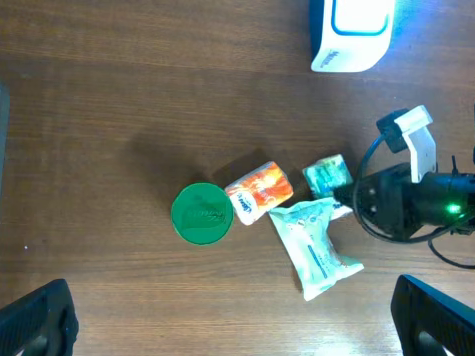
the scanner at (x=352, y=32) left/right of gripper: Right
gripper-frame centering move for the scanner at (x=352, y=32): 14.1 centimetres to the right, then 6.2 centimetres up
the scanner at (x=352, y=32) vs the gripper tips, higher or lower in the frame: Higher
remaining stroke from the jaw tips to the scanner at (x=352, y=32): 35.9 centimetres
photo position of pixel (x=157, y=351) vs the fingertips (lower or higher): Lower
